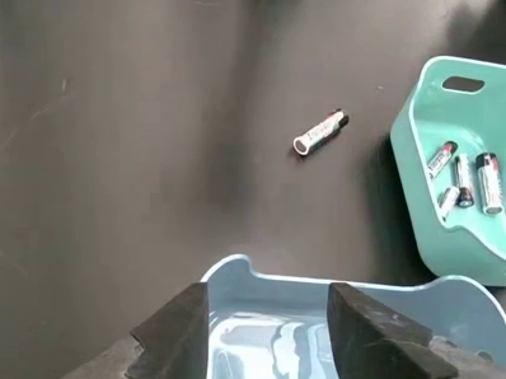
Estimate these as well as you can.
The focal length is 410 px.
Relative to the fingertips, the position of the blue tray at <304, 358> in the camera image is lower.
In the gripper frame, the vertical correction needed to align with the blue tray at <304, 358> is 86 millimetres down.
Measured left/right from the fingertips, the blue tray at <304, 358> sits 33 millimetres to the right.
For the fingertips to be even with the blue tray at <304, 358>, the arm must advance 88 millimetres.
